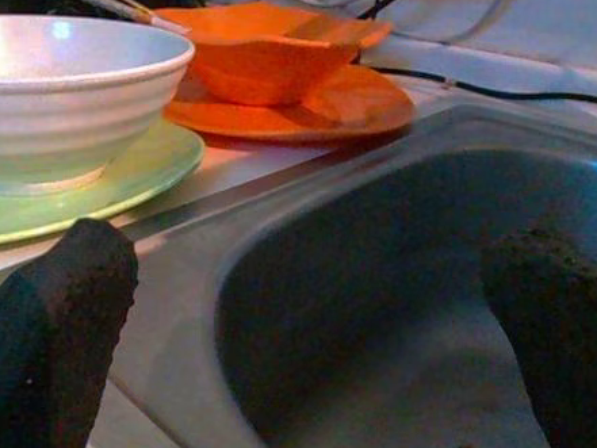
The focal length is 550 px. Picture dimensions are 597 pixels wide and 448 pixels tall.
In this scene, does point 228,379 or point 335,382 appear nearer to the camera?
point 228,379

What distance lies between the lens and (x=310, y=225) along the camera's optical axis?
282 mm

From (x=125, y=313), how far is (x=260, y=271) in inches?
6.11

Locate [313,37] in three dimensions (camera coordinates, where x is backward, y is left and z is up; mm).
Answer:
(-469, -13, 163)

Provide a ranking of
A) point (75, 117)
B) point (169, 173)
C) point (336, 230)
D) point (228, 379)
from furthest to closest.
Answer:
point (336, 230) → point (169, 173) → point (75, 117) → point (228, 379)

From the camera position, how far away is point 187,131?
0.304 metres

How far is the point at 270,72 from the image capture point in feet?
1.212

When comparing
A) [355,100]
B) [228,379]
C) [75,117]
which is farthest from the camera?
[355,100]

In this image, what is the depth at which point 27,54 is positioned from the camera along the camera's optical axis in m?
0.298

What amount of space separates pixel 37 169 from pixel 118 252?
0.514ft

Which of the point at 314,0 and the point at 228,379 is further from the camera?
the point at 314,0

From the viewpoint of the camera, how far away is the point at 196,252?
0.224 m

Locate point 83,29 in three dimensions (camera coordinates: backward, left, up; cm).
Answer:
(-30.2, 12.3, 11.1)

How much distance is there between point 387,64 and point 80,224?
19.90 inches

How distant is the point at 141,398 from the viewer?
15.2cm

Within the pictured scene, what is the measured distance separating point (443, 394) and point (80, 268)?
36.4 centimetres

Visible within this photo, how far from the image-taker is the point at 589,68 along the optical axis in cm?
44.6

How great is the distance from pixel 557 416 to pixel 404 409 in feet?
1.028

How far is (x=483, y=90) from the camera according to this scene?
48.8cm

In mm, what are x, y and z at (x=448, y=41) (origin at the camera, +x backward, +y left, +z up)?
(-511, -141, 172)

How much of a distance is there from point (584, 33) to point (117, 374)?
44.1 cm

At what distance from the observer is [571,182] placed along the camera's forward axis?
15.07 inches

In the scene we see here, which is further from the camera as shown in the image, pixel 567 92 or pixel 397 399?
pixel 567 92
